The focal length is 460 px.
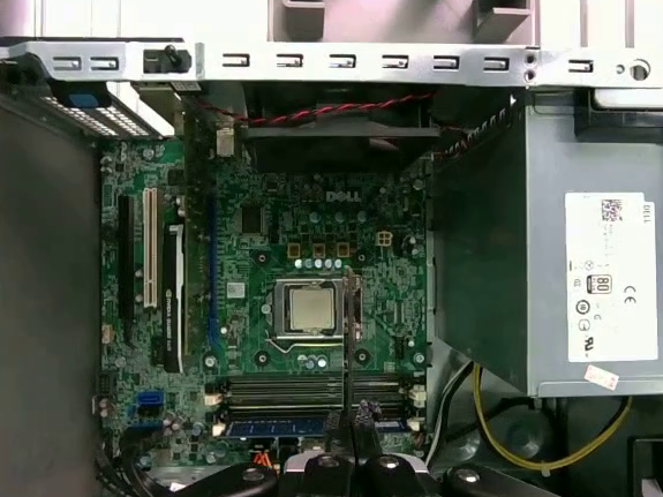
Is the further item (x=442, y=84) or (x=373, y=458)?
(x=442, y=84)

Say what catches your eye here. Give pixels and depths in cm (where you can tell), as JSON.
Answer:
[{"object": "ram", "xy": [349, 336]}, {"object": "CPU socket", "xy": [309, 308], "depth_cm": 34.1}]

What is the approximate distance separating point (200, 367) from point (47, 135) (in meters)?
0.187

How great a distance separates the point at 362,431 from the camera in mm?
146

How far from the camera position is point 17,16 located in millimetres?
344

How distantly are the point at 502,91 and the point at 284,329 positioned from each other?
21.8 cm

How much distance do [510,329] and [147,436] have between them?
0.266 meters

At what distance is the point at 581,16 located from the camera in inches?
14.71

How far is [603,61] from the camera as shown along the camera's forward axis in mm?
200

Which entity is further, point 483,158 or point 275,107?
point 483,158

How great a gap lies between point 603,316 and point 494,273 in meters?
0.055

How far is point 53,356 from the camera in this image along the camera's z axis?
0.274 m

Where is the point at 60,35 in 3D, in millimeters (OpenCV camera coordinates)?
(-210, -166, 347)

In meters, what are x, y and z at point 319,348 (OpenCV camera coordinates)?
(-0.009, 0.076, 0.347)

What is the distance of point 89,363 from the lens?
0.320 meters

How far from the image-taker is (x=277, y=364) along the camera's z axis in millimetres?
345

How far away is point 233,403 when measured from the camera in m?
0.338

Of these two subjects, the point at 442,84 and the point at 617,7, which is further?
the point at 617,7
